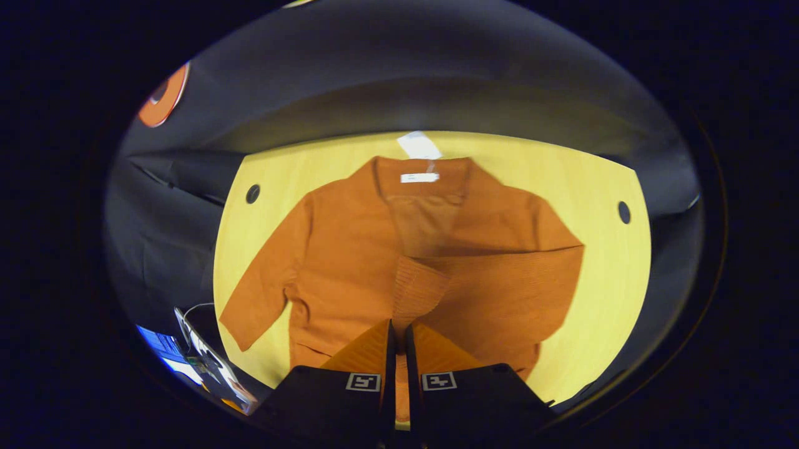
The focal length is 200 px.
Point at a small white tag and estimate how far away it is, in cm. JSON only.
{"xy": [414, 176], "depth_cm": 31.7}
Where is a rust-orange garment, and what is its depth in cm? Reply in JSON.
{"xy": [450, 253], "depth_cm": 26.6}
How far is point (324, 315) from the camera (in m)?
0.281
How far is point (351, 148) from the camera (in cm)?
36.1
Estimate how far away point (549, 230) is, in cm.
24.3
